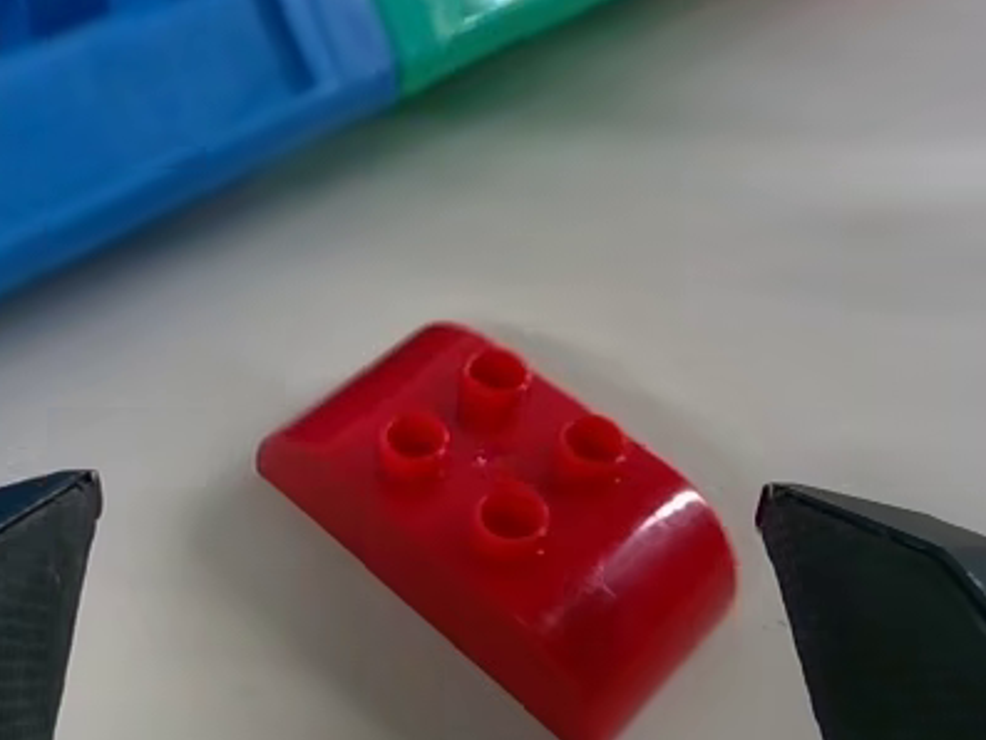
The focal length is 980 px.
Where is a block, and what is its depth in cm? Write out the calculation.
Pixel: (522, 522)
Endpoints: (359, 376), (681, 661)
Size in pixels = √((681 - 359)² + (661 - 376)²) = 430 px
Physical size ≈ 5.8 cm
Distance from the camera = focal length · physical size / size in pixels = 980 · 5.8 / 430 = 13.2 cm
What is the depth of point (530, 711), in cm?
12.4
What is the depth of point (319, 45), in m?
0.158
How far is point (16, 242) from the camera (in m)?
0.140
